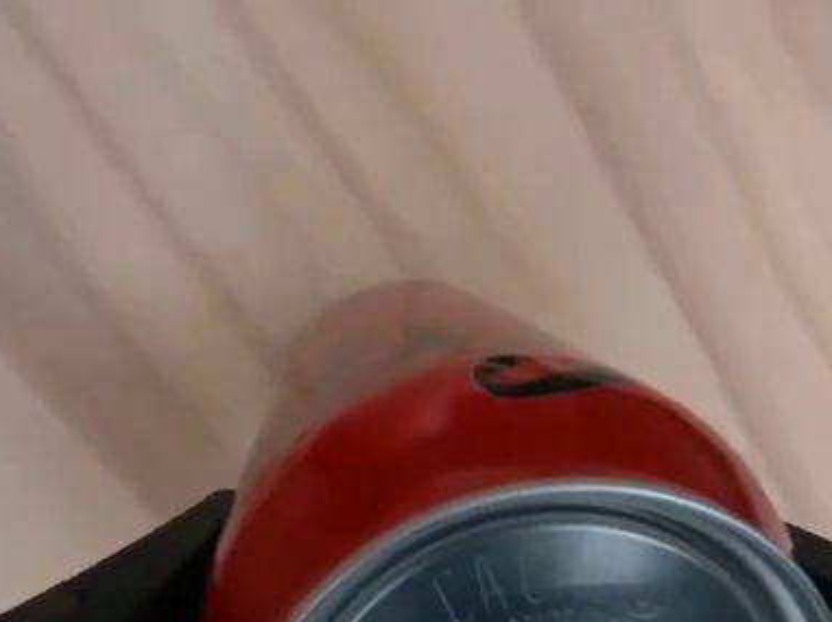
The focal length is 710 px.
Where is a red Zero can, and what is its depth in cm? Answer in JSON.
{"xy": [516, 607], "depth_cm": 6.6}
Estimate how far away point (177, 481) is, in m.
0.178
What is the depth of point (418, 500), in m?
0.065
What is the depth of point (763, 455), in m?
0.194
